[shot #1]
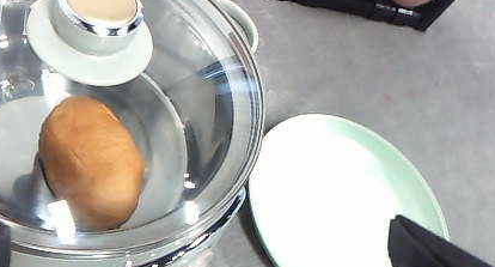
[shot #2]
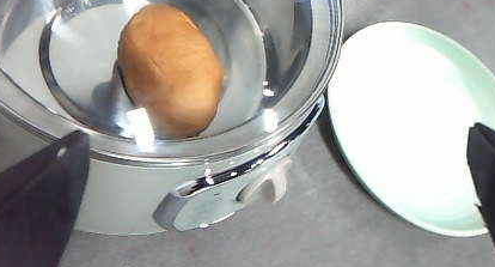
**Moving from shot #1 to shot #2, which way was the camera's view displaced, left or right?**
Left

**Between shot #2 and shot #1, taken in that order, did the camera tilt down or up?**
Up

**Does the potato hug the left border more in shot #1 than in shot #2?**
Yes

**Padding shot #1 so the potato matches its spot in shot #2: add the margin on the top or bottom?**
Bottom

